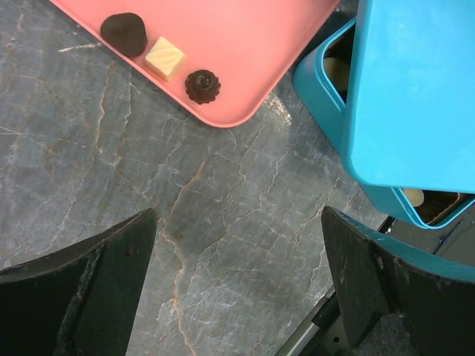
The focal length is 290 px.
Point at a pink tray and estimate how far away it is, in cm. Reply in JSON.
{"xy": [248, 41], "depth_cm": 25.7}
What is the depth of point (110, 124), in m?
0.250
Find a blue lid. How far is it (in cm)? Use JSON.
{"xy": [410, 114], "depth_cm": 21.2}
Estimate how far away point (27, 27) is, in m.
0.232
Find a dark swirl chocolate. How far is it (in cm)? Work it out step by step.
Pixel: (202, 83)
Edge pixels: (195, 71), (210, 102)
Size in the image = √((210 - 195)² + (102 - 71)²) = 34 px
Real size ≈ 2.8 cm
Depth = focal length · real size / size in the image = 290 · 2.8 / 34 = 23.9 cm
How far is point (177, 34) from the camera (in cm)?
24.7
